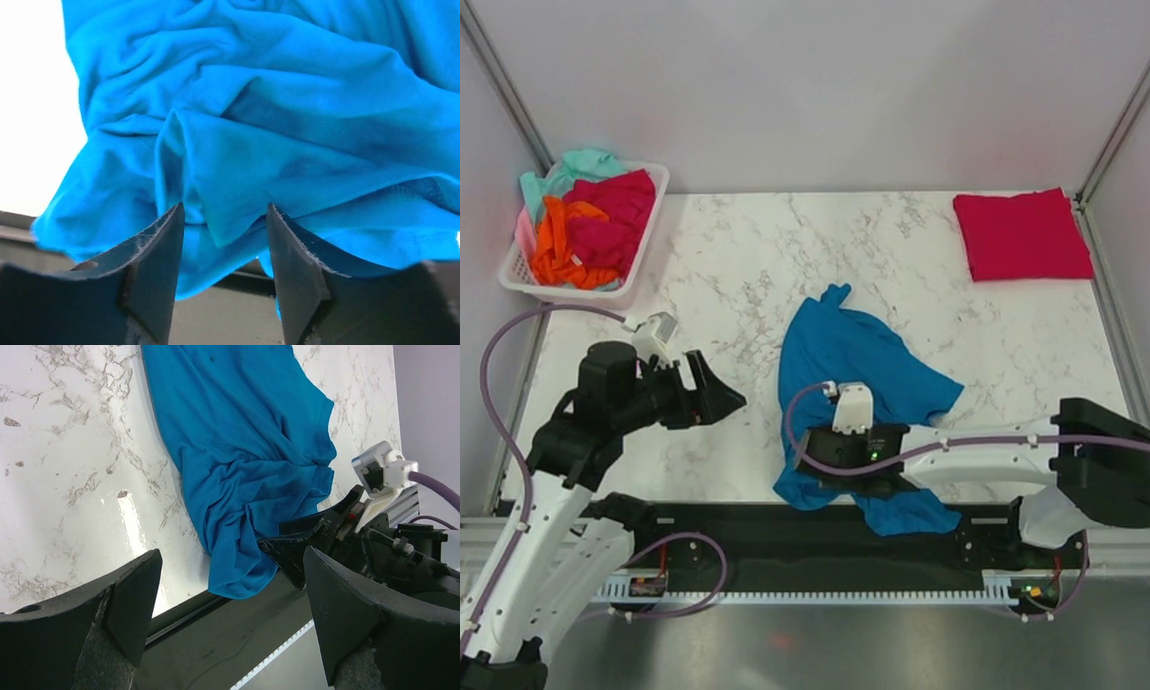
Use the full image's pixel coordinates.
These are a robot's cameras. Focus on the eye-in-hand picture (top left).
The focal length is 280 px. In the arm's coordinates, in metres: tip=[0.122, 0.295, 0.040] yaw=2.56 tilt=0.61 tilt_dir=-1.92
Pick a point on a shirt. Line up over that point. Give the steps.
Shirt: at (244, 144)
Spot straight below the gripper: (224, 212)
Offset right in the image ≈ 0.009 m
Offset up in the image ≈ 0.036 m
Image right, in the arm's axes = (cos(yaw), sin(yaw)) = (cos(2.56), sin(2.56)) = (-0.836, 0.549)
Image up, in the arm's axes = (-sin(yaw), cos(yaw)) = (-0.549, -0.836)
Move = offset right × image right + offset up × image up = 0.009 × (-0.836, 0.549) + 0.036 × (-0.549, -0.836) = (-0.027, -0.025) m
New position = tip + move = (0.122, 0.295) + (-0.027, -0.025) = (0.095, 0.270) m
Distance to move = √((-0.027)² + (-0.025)²) = 0.037 m
Already lined up (within 0.02 m)? 0.037 ≥ 0.02, so no
